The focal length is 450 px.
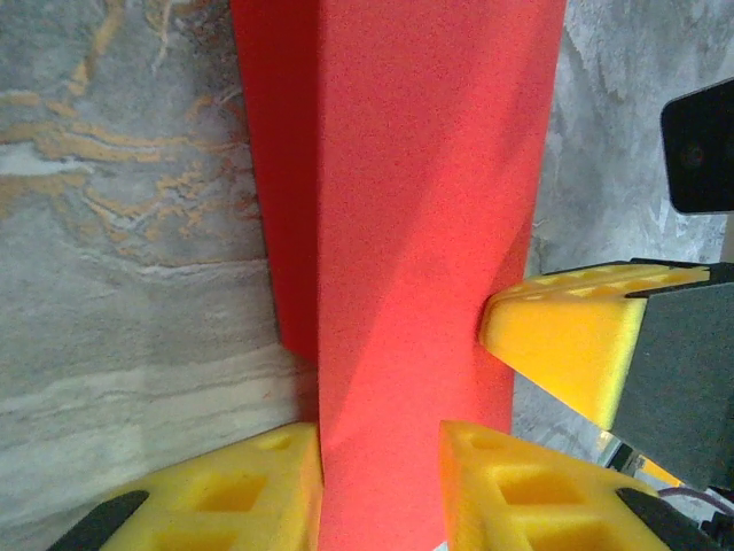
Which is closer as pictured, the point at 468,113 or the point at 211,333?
the point at 211,333

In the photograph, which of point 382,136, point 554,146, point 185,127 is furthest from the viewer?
point 554,146

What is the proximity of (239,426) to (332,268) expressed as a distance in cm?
3.3

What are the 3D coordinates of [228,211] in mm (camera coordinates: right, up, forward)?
(-22, 10, 69)

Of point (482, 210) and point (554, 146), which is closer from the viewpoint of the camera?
point (482, 210)

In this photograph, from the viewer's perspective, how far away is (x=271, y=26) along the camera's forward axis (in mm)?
64

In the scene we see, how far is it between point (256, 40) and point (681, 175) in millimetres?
163

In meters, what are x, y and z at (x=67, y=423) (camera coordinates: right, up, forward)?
(-0.041, -0.020, 0.059)

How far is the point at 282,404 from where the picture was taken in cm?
8.7

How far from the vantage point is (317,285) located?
82mm

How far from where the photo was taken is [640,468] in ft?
1.49

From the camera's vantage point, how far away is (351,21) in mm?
74

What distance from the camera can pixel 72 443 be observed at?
2.38 inches

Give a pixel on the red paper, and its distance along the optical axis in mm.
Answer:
(424, 172), 98 mm

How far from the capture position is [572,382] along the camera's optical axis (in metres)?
0.12

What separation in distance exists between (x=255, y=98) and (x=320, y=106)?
1.2 centimetres

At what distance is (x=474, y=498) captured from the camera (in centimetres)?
6.3
